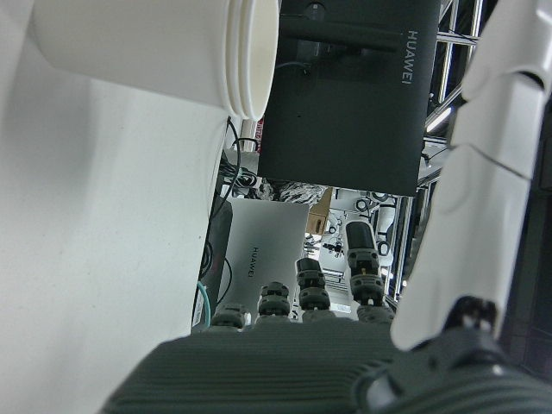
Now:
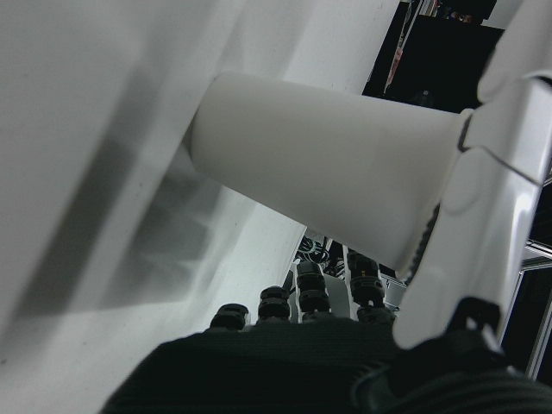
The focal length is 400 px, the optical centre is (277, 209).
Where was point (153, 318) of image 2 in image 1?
[55, 202]
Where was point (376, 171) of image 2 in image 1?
[174, 19]
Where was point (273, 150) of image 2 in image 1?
[100, 25]
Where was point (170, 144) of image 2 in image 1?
[14, 36]
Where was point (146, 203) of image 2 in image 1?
[7, 88]
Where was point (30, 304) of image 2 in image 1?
out of view
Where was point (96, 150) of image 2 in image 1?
out of view
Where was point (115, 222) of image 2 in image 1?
out of view
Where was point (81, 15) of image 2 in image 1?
out of view
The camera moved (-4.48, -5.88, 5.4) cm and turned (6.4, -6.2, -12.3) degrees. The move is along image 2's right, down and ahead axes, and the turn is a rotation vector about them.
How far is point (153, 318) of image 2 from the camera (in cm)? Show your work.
In image 1: (55, 202)
Lens distortion: small
With the camera's turn undone = (55, 202) rotated by (-6.4, 6.2, 12.3) degrees = (110, 205)
Disparity in y = 205 - 318 = -113 px
Pixels from centre = 205 - 209 = -4 px
Depth = (focal length · move down - pixels from centre · move ahead) / disparity = (400 · (-5.88) - (-4) · 5.4) / (-113) = (-2352 - (-21.6)) / (-113) = -2330.4 / (-113) = 20.6 cm
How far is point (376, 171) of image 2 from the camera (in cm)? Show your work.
In image 1: (174, 19)
Lens distortion: small
With the camera's turn undone = (174, 19) rotated by (-6.4, 6.2, 12.3) degrees = (258, 62)
Disparity in x = 258 - 376 = -118 px
Pixels from centre = 258 - 277 = -19 px
Depth = (focal length · move right - pixels from centre · move ahead) / disparity = (400 · (-4.48) - (-19) · 5.4) / (-118) = (-1792 - (-102.6)) / (-118) = -1689.4 / (-118) = 14.3 cm
